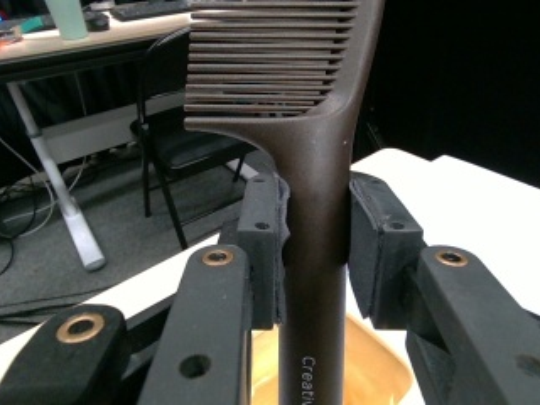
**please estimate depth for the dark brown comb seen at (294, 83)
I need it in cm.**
9.9 centimeters

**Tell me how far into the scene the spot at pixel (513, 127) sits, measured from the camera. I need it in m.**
1.060 meters

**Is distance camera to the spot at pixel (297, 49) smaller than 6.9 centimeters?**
no

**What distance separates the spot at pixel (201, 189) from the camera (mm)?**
1710 millimeters

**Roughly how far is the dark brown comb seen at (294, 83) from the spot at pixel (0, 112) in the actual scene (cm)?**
177.4 centimeters

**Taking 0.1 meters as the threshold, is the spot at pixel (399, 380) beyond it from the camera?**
yes

